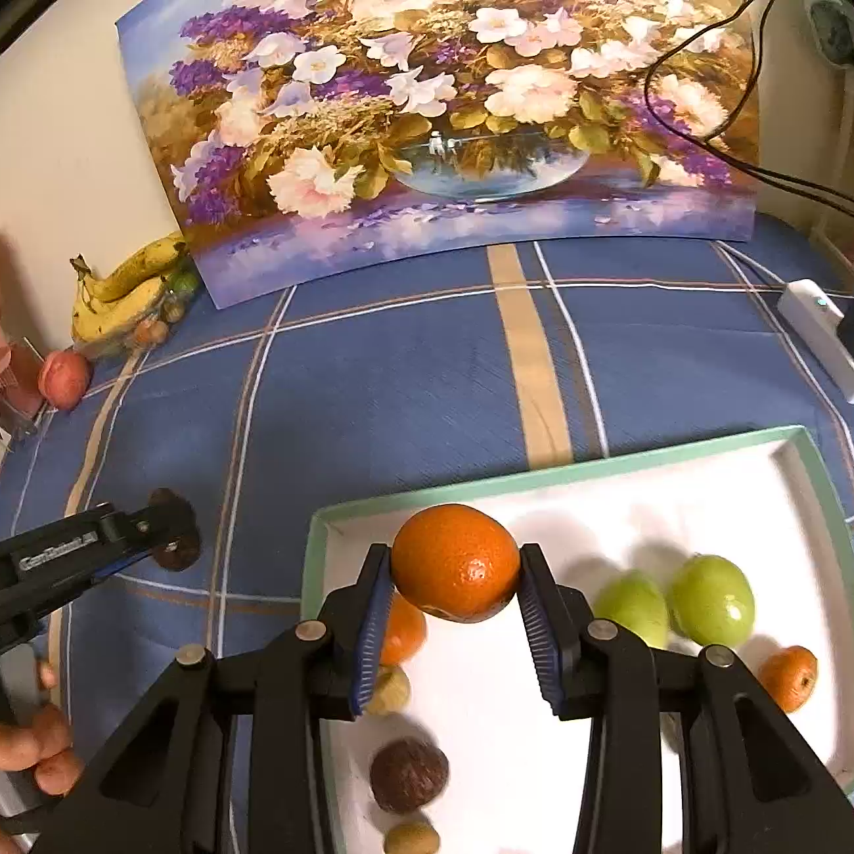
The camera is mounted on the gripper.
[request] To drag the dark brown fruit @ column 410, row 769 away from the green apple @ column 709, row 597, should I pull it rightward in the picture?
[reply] no
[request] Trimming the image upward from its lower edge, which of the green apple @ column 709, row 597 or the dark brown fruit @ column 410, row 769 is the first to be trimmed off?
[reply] the dark brown fruit
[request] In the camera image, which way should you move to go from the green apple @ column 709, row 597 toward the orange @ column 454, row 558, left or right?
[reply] left
